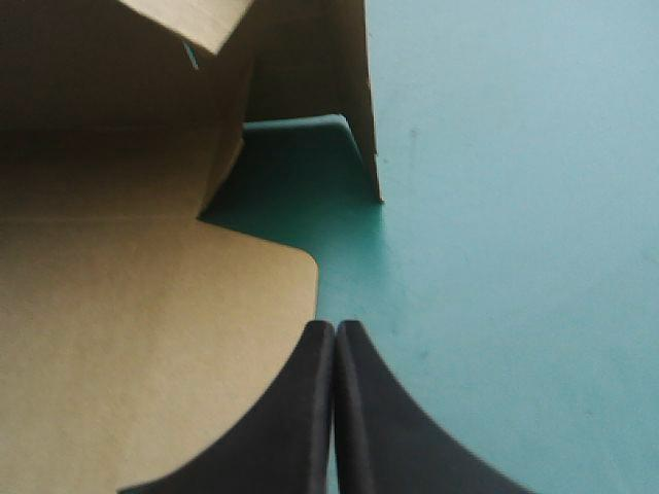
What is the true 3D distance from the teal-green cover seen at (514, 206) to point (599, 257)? ~6.2cm
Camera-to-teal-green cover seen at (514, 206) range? ~35.7cm
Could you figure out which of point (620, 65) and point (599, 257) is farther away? point (620, 65)
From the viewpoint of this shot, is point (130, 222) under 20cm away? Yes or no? no
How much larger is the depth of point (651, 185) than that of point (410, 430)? ~27.8cm
